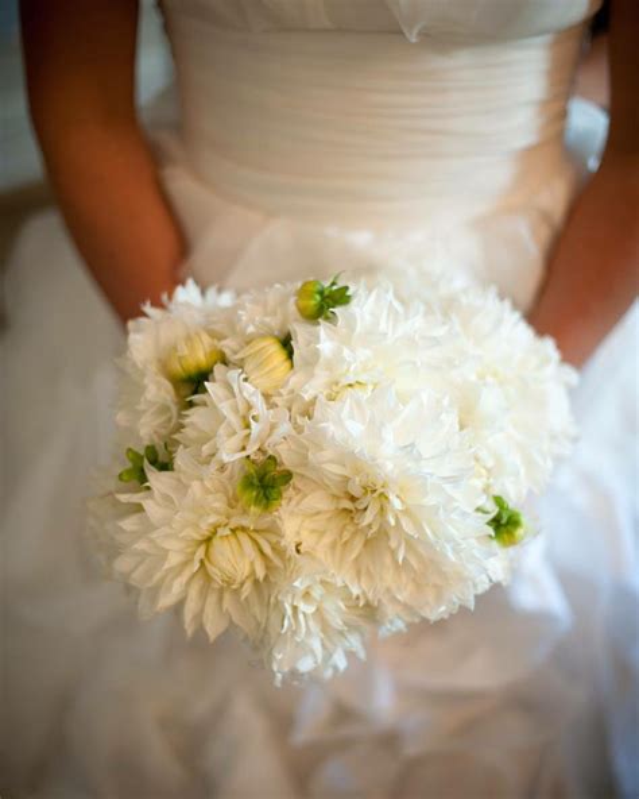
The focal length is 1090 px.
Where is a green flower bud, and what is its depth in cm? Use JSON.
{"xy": [267, 362], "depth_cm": 61.4}
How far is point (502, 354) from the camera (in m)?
0.68
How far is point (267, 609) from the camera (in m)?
0.59
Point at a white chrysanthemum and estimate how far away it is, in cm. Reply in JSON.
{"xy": [391, 502], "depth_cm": 57.2}
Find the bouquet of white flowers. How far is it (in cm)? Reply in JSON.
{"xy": [326, 460], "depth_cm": 57.8}
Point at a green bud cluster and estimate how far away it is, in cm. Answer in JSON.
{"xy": [263, 485], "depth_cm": 59.2}
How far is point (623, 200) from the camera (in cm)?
84.7
